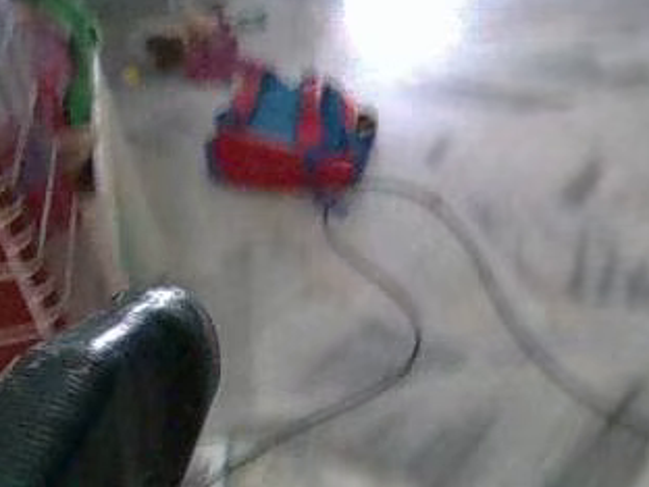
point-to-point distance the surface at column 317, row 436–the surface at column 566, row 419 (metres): 0.309
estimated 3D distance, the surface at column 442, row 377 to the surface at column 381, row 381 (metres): 0.079
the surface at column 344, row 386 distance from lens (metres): 1.098
